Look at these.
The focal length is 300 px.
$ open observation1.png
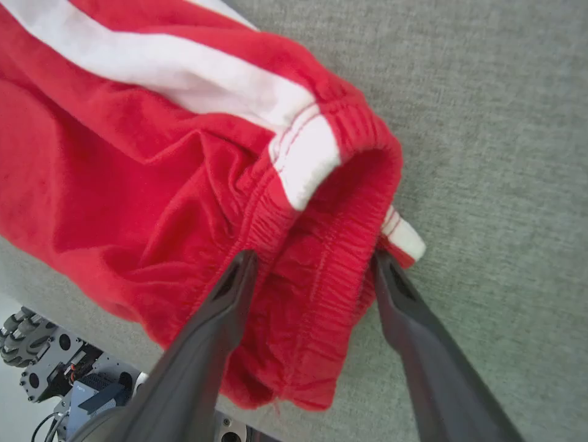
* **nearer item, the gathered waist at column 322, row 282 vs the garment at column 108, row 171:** gathered waist
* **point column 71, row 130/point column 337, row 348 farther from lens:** point column 71, row 130
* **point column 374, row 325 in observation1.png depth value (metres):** 0.11
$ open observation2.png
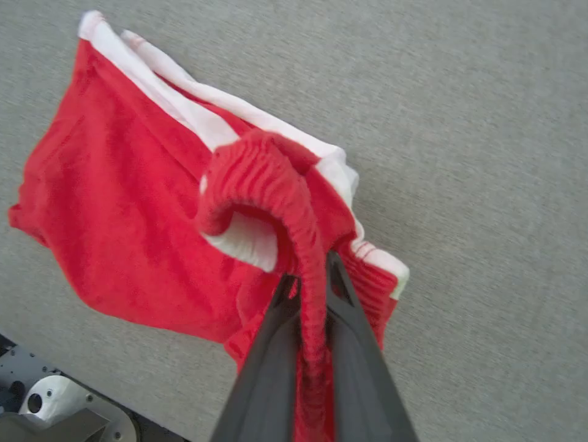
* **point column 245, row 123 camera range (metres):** 0.20
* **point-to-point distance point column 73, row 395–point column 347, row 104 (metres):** 0.53
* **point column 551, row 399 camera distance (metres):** 0.18
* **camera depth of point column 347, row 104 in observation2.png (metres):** 0.21
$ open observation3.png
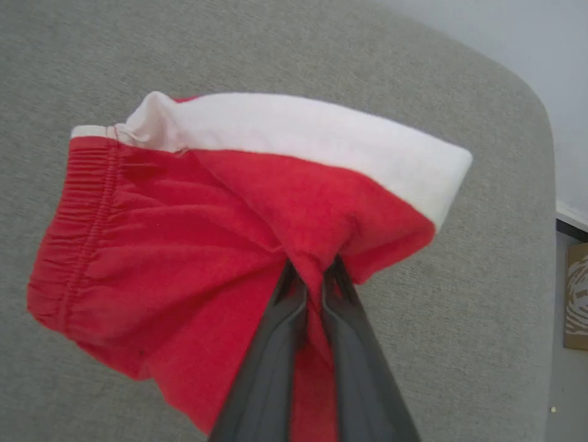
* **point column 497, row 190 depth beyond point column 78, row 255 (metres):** 0.10
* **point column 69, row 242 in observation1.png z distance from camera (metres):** 0.13
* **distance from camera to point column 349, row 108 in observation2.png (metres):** 0.20
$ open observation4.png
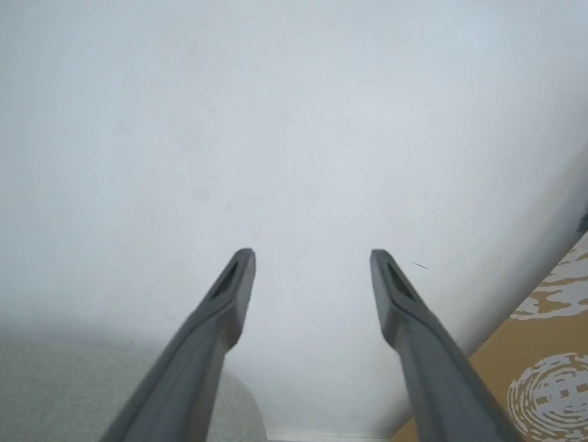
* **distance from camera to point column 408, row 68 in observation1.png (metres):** 0.10
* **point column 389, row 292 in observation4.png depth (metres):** 0.09
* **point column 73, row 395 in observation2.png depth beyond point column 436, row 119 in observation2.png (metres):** 0.23
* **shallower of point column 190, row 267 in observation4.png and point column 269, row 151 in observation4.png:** point column 269, row 151 in observation4.png
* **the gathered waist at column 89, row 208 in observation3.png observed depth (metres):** 0.15
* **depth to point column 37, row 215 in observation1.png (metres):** 0.15
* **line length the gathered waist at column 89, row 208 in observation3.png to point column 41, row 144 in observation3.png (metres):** 0.07
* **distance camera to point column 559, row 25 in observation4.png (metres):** 0.37
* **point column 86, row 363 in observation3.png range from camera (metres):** 0.16
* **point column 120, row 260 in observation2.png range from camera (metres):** 0.19
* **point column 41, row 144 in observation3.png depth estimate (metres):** 0.18
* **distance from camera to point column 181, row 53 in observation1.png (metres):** 0.10
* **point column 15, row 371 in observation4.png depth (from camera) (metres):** 0.31
